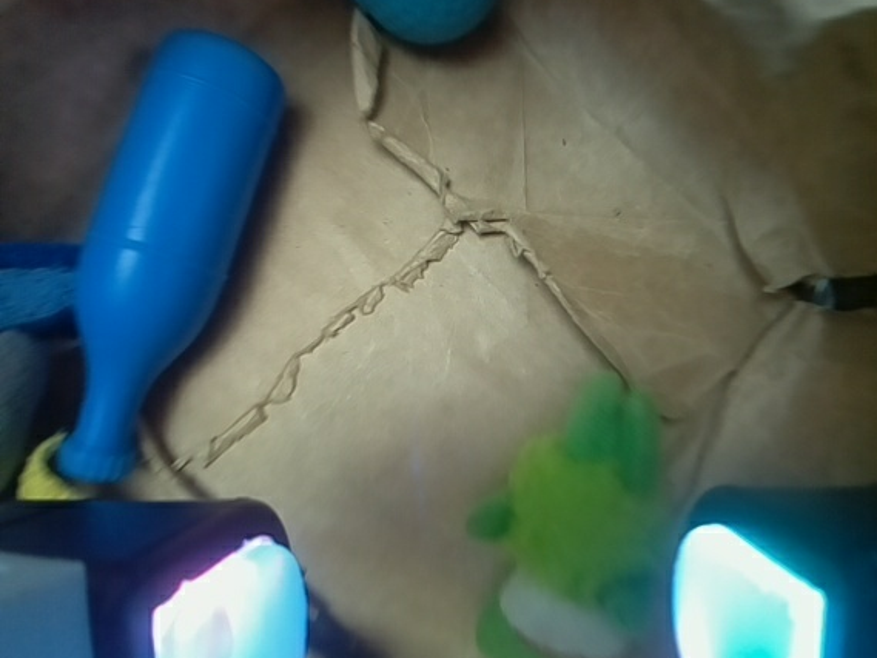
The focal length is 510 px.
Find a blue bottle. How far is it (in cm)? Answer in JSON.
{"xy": [193, 151], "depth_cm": 11.5}
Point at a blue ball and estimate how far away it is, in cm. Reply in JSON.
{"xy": [423, 10], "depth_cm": 12.1}
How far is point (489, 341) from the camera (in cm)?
14.0
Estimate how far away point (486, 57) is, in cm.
14.5
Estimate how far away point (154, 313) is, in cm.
11.5
